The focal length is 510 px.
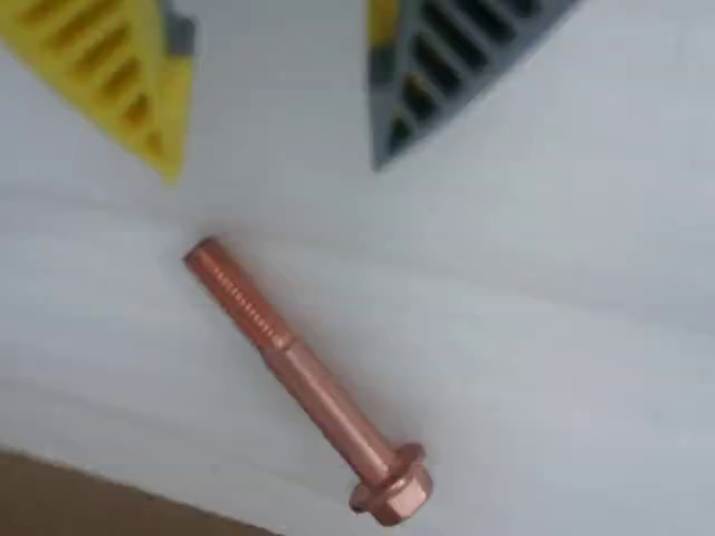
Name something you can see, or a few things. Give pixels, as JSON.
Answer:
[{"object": "white sheet", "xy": [581, 280]}, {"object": "loose bolt", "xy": [303, 374]}]

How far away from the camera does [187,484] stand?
0.568 ft

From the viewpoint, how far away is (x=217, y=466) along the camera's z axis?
0.171 metres

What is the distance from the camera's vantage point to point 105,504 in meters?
0.160

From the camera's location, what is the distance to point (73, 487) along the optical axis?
0.161 metres
